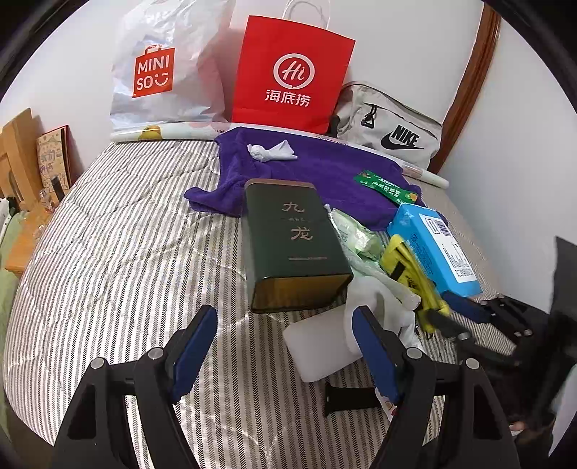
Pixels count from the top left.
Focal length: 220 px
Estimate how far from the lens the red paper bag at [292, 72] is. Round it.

I'd estimate 0.35 m.

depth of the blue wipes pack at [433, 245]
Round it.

Depth: 0.23 m.

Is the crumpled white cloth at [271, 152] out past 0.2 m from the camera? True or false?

true

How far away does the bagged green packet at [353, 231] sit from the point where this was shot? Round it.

0.21 m from the camera.

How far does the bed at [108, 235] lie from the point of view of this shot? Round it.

Close to 0.20 m.

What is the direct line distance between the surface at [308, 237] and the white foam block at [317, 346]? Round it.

Straight line: 0.09 m.

